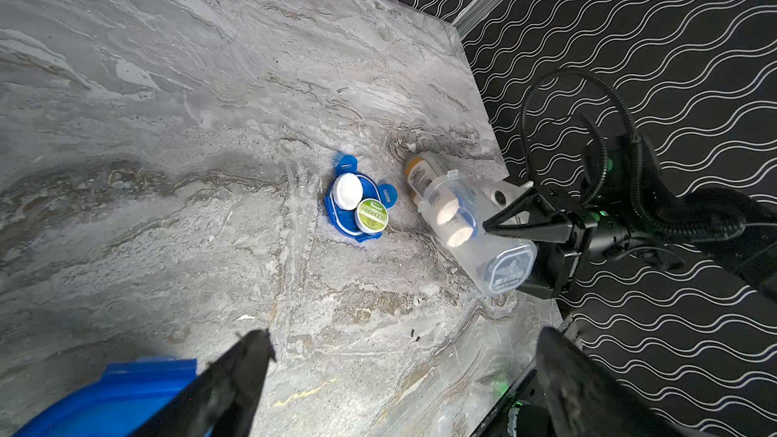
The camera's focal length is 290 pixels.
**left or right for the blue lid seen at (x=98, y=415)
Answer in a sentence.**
Relative to my fingers, the blue lid seen at (x=98, y=415) is on my left.

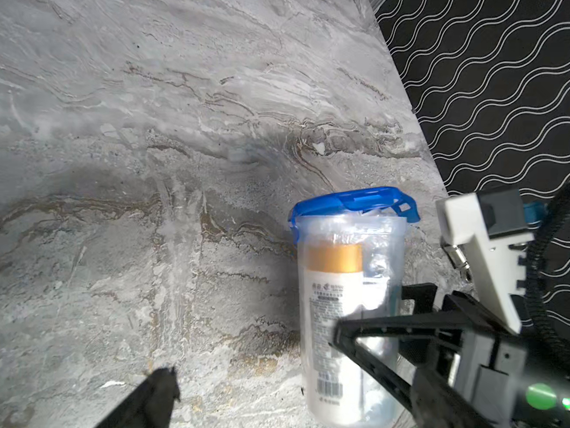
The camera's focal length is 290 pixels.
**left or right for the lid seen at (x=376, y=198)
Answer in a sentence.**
Relative to my fingers, the lid seen at (x=376, y=198) is on my right.

